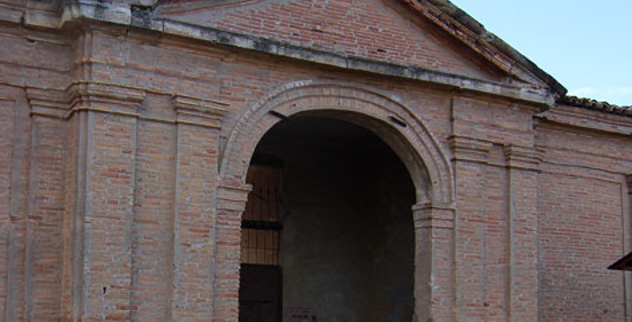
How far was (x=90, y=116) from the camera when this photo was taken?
337 inches

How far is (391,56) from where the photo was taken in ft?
36.2

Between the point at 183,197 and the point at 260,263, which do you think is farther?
the point at 260,263

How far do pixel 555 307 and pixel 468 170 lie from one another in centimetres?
309

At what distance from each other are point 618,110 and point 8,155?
967 cm

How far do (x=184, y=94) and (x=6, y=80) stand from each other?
193 cm

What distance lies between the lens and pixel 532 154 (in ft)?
39.6

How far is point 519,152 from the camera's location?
1193cm

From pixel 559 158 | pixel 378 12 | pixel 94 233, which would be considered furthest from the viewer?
pixel 559 158

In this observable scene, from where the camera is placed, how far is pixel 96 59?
866cm

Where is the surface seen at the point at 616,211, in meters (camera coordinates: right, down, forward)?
(4.80, 0.83, 14.06)

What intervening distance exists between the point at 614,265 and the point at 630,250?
1.66 m

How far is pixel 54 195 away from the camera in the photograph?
8706 mm

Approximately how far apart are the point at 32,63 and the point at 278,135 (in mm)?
5507

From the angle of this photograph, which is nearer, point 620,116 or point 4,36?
point 4,36

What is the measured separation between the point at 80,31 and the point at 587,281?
346 inches

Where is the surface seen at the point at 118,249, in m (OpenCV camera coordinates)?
(-2.07, 0.92, 8.54)

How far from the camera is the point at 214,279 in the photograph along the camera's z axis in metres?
9.12

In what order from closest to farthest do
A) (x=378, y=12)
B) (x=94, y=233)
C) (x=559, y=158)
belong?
1. (x=94, y=233)
2. (x=378, y=12)
3. (x=559, y=158)

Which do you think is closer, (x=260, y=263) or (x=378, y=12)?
(x=378, y=12)

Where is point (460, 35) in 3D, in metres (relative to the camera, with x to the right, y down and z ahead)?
(1.91, -1.67, 11.52)

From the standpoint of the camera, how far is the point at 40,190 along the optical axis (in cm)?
865

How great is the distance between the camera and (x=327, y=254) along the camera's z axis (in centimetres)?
1407
